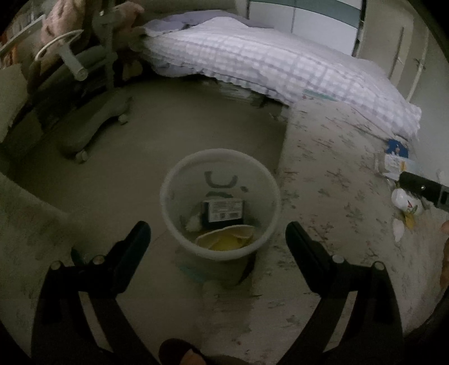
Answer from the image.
**Okay, the floral bedspread located at (332, 190) versus the round white plastic trash bin located at (209, 174): which one's closer to the camera?**
floral bedspread

**I need the width of the white label located at (222, 209). In millimetres, please. Roughly is fine. Digits only.**
43

**Depth estimate for the white label located at (222, 209), please. In millimetres, please. Roughly is fine. Digits only.**
335

